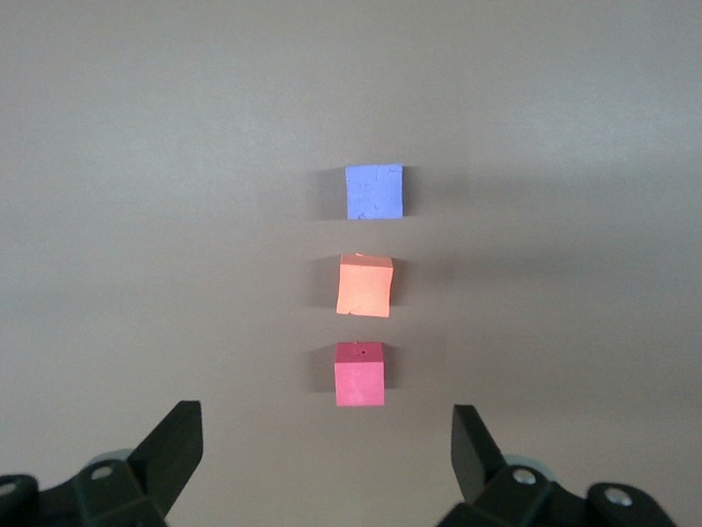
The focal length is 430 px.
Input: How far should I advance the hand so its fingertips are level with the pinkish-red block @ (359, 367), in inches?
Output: 13.6 in
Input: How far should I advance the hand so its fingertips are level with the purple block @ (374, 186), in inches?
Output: 12.4 in
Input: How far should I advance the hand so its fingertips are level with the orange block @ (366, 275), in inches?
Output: 13.0 in
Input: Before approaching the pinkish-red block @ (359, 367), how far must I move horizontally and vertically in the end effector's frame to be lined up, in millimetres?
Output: 15 mm right and 88 mm down
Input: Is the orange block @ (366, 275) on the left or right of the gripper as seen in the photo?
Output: Right
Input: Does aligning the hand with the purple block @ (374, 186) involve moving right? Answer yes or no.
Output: Yes
